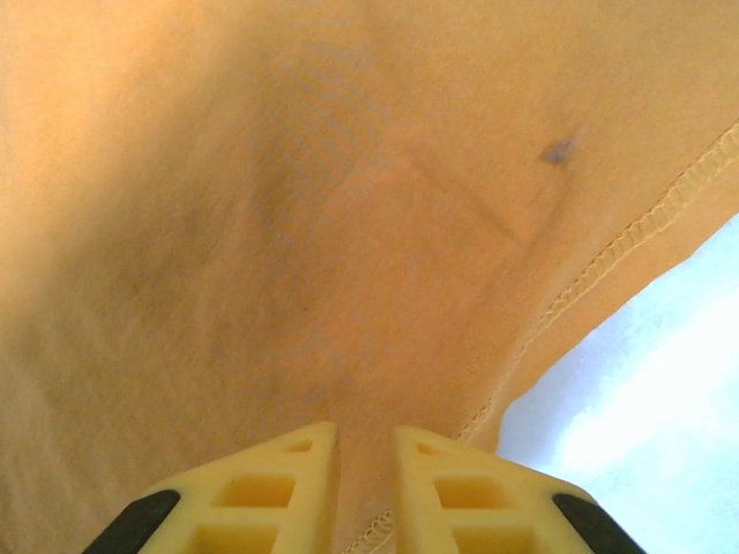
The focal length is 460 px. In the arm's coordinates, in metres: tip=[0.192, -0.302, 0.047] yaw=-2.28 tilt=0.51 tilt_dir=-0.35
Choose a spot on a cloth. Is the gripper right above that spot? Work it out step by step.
Cloth: at (350, 212)
Going straight down, the gripper lands at: (387, 407)
Offset right in the image ≈ -0.011 m
Offset up in the image ≈ 0.054 m
Image right, in the arm's axes = (cos(yaw), sin(yaw)) = (cos(-2.28), sin(-2.28)) = (-0.651, -0.759)
Image up, in the arm's axes = (-sin(yaw), cos(yaw)) = (0.759, -0.651)
Move = offset right × image right + offset up × image up = -0.011 × (-0.651, -0.759) + 0.054 × (0.759, -0.651) = (0.048, -0.027) m
Goal = tip + move = (0.192, -0.302) + (0.048, -0.027) = (0.240, -0.329) m
Distance to move = √(0.048² + (-0.027)²) = 0.055 m
Lined up (within 0.02 m)? 0.055 ≥ 0.02, so no
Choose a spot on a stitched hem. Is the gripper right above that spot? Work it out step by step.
Stitched hem: at (722, 152)
Going straight down, the gripper lands at: (387, 407)
Offset right in the image ≈ 0.080 m
Offset up in the image ≈ 0.066 m
Image right, in the arm's axes = (cos(yaw), sin(yaw)) = (cos(-2.28), sin(-2.28)) = (-0.651, -0.759)
Image up, in the arm's axes = (-sin(yaw), cos(yaw)) = (0.759, -0.651)
Move = offset right × image right + offset up × image up = 0.080 × (-0.651, -0.759) + 0.066 × (0.759, -0.651) = (-0.002, -0.104) m
Goal = tip + move = (0.192, -0.302) + (-0.002, -0.104) = (0.190, -0.406) m
Distance to move = √((-0.002)² + (-0.104)²) = 0.104 m
Lined up (within 0.02 m)? 0.104 ≥ 0.02, so no
